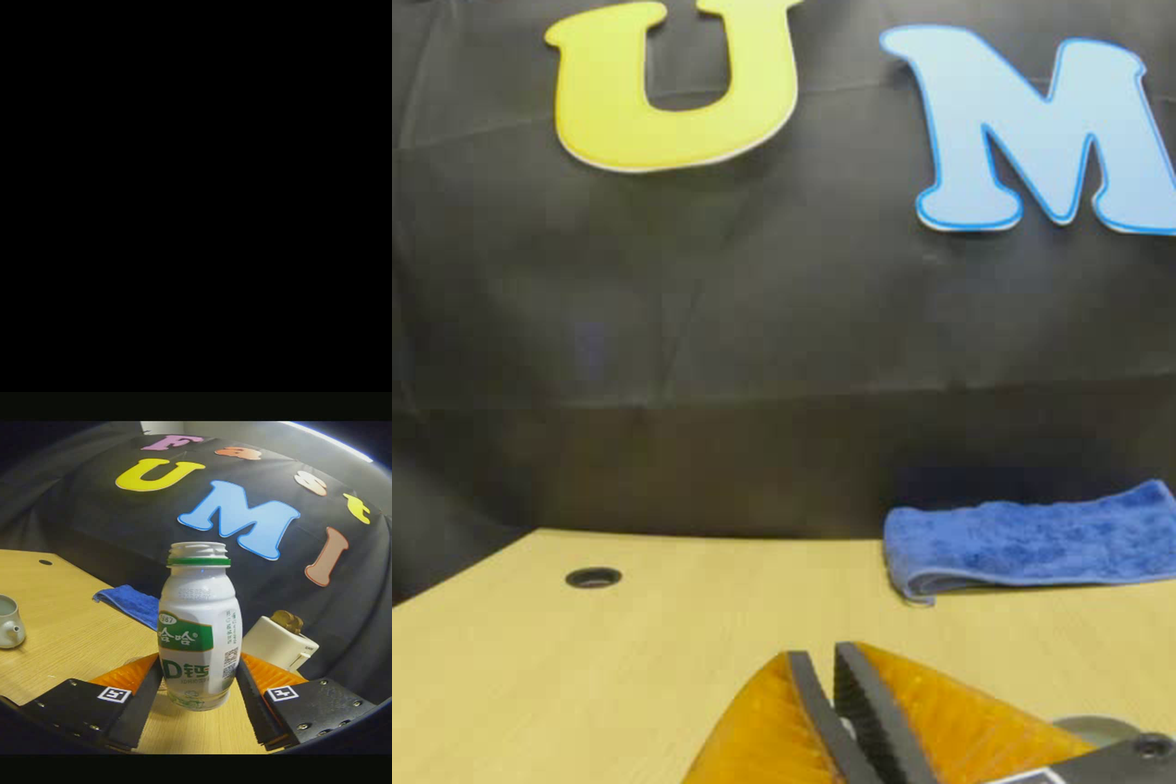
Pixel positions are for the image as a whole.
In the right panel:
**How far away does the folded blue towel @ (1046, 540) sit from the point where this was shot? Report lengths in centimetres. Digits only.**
52.4

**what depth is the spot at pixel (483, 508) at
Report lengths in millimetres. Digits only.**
679

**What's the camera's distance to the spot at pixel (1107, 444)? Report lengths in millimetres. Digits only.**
620

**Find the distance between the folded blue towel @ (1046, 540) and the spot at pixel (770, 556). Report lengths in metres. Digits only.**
0.300

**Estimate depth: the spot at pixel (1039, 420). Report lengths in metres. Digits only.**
0.626

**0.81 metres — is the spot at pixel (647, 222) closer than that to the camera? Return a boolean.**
true

